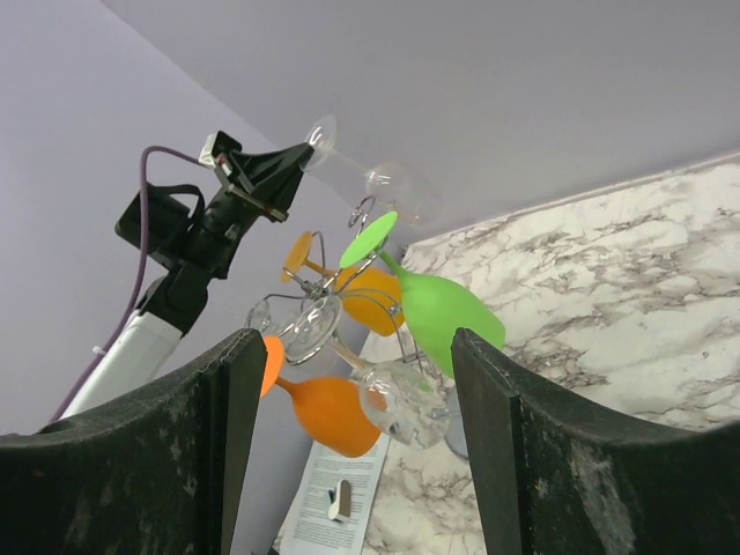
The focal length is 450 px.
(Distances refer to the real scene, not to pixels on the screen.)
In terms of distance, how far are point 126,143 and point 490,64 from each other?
649 mm

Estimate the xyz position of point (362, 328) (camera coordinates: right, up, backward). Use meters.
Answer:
(-0.025, -0.109, -1.036)

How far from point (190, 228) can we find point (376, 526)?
0.505 meters

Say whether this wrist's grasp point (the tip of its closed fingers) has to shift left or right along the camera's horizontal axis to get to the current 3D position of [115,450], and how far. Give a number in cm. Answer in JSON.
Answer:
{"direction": "left", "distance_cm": 3.2}

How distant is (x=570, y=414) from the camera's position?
76 millimetres

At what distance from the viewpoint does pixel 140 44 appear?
865 mm

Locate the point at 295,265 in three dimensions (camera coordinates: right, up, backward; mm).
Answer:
(-96, 19, -561)

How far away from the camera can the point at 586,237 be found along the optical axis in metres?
0.703

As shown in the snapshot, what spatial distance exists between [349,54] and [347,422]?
0.558 m

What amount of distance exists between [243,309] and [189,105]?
0.423 metres

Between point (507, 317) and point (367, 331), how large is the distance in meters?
0.389

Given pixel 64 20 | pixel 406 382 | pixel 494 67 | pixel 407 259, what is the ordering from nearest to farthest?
pixel 406 382 < pixel 494 67 < pixel 64 20 < pixel 407 259

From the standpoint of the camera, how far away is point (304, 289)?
1.611 feet

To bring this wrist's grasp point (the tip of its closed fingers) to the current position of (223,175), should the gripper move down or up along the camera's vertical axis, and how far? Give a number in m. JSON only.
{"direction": "up", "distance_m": 0.144}

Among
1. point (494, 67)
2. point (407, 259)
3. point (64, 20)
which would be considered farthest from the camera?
point (407, 259)

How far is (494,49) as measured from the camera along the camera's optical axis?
0.611 meters

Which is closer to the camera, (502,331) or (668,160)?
(502,331)

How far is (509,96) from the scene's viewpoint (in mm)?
667

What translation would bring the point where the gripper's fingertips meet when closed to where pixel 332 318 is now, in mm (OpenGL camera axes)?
(-30, -13, -247)

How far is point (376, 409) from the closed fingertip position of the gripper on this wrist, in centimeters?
30.7

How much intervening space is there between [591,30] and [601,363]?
1.340 feet

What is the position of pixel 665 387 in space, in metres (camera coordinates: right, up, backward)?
(0.320, -0.117, -0.491)

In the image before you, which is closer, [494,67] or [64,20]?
[494,67]

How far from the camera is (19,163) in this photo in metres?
0.724

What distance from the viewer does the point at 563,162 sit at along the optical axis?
73.3cm

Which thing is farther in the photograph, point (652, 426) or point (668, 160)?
point (668, 160)

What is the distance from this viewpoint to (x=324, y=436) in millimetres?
496
